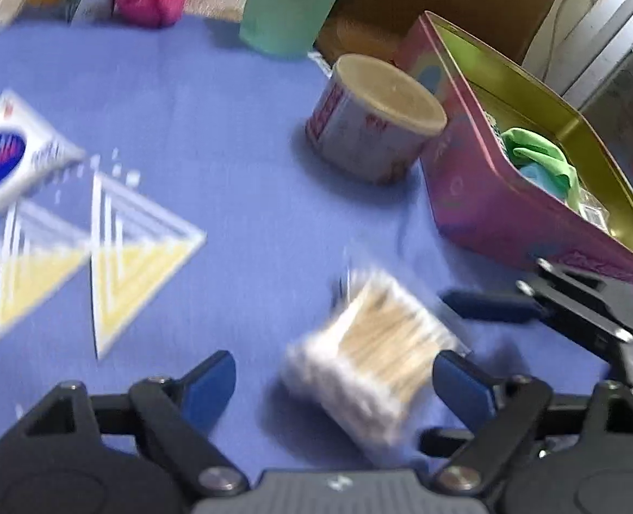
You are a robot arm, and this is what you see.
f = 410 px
Operator: Is it more than 0.06 m from the camera to pixel <57, 277>? Format: JSON
Robot: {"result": true}
Operator: I need to know which is nearer the camera, pixel <155, 160> or pixel <358, 3>. Format: JSON
Robot: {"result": "pixel <155, 160>"}
Operator: Is pixel <517, 216> further away from the camera than pixel <90, 186>? Format: JSON
Robot: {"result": true}
Operator: how far away is pixel <608, 43> from the camera in this shot
Give it in meters. Format: JSON
Robot: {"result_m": 0.504}
